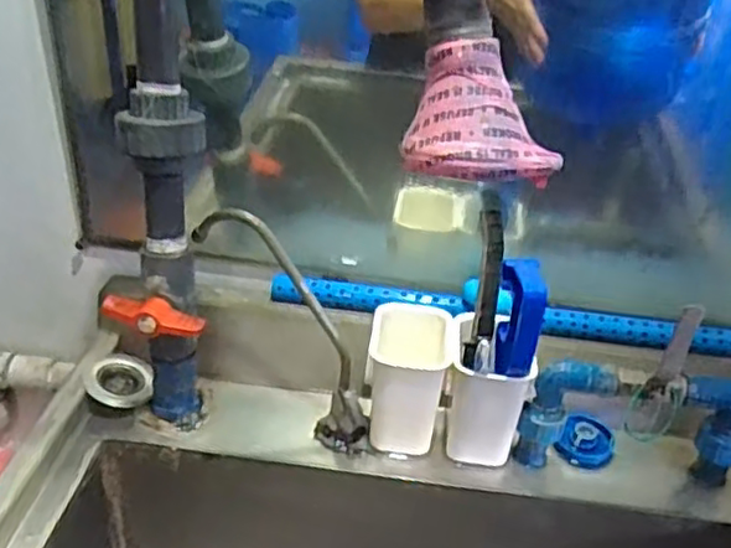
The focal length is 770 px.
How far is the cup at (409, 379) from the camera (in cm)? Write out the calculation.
Opposite edges: (417, 304), (397, 455)
Actual size ≈ 14.0 cm
Size in pixels = √((417 - 397)² + (455 - 304)²) = 152 px
Distance = focal length · actual size / size in pixels = 770 · 14.0 / 152 = 70.9 cm
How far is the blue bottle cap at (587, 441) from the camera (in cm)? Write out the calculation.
Opposite edges: (561, 430), (613, 457)
Actual size ≈ 5.5 cm
Size in pixels = √((613 - 561)² + (457 - 430)²) = 59 px
Distance = focal length · actual size / size in pixels = 770 · 5.5 / 59 = 71.8 cm
